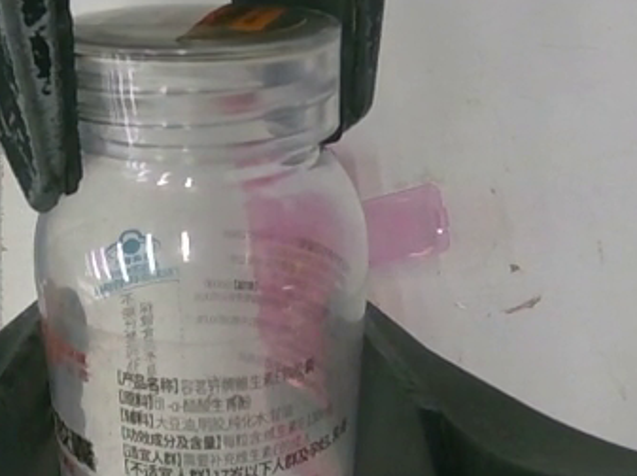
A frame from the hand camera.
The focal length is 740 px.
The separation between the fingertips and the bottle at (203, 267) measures 5.9 cm.
